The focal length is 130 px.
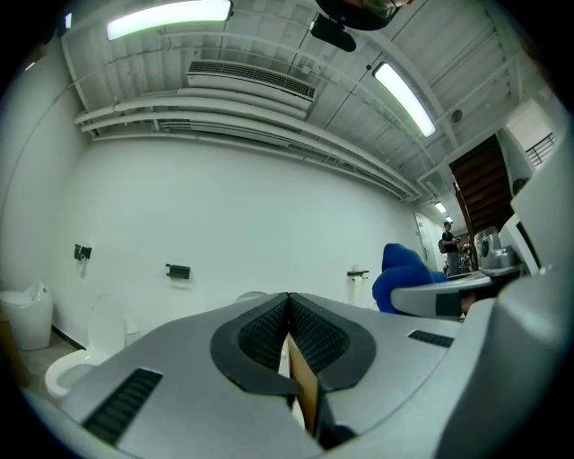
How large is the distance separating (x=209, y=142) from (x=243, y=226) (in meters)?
1.278

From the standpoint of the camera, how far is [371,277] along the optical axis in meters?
1.637

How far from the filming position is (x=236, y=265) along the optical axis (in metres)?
1.121

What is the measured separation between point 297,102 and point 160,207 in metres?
1.807

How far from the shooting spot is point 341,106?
138.9cm

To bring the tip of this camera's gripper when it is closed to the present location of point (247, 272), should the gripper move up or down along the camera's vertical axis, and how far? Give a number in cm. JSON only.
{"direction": "down", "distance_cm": 34.3}

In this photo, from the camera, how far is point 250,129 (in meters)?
1.458

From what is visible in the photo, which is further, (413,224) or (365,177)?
(413,224)

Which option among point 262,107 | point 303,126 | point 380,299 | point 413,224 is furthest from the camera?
point 413,224

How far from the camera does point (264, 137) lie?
158.7 centimetres

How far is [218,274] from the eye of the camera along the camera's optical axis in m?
1.040

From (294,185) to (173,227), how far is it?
1.417 m

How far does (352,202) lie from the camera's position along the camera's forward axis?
2003 mm

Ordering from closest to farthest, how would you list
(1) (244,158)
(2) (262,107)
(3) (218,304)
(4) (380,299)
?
(4) (380,299) → (3) (218,304) → (2) (262,107) → (1) (244,158)

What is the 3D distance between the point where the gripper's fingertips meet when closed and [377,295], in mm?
99

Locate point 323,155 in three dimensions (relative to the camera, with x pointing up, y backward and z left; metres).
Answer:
(1.136, -1.952, -0.579)

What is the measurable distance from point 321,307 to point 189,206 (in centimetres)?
144.6

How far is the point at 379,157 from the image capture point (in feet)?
7.164

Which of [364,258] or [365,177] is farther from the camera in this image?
[365,177]

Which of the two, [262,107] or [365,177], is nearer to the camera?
[262,107]

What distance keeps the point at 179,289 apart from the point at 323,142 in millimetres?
2274

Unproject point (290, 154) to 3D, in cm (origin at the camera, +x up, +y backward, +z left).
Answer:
(99.4, -171.5, -4.8)

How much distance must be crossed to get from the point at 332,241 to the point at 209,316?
164.2 cm

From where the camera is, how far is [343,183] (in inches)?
82.55

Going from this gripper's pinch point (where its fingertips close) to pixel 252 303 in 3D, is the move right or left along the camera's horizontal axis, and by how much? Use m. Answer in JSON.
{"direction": "left", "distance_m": 0.033}

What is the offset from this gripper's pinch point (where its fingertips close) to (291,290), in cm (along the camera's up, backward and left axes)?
(-54.4, -110.7, -3.4)

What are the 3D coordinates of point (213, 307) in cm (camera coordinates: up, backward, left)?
(-66.0, -92.9, 60.0)
